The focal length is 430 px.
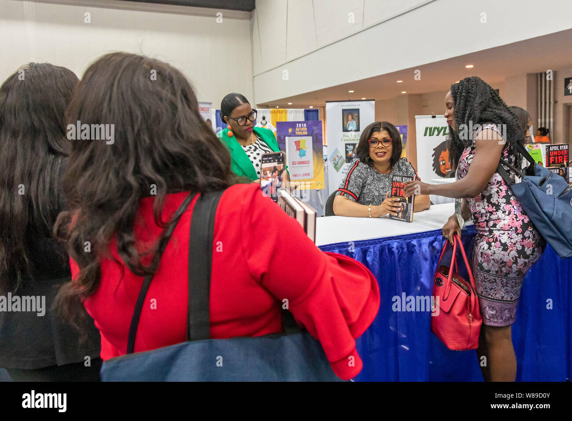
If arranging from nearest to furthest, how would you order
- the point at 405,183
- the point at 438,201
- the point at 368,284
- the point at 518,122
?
1. the point at 368,284
2. the point at 518,122
3. the point at 405,183
4. the point at 438,201

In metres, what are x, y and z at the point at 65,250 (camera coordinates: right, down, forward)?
(-0.63, 0.11, 1.25)

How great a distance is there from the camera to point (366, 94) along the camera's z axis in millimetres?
13641

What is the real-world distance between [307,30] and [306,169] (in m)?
7.96

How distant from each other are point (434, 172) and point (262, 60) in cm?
1133

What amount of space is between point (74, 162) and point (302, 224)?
0.47 metres

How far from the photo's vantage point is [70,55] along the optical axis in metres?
13.6

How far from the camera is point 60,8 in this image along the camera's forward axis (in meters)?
13.2

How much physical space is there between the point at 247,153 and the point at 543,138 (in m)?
8.48

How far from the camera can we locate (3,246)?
123cm

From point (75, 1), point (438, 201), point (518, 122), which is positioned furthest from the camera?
point (75, 1)

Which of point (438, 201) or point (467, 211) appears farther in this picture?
point (438, 201)

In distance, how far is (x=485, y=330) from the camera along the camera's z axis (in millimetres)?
2039

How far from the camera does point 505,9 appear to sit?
6402 millimetres

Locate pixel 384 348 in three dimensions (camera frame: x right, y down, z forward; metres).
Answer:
(0.47, 0.66, 2.09)

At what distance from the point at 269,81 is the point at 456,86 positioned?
13.4 metres

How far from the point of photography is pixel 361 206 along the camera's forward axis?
2.73 metres

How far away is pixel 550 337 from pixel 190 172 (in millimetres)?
2350

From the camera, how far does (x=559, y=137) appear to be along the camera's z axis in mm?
10383

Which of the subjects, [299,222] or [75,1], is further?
[75,1]

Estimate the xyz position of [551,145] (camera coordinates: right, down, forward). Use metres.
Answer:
(2.36, -0.57, 3.87)

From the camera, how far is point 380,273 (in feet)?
6.89
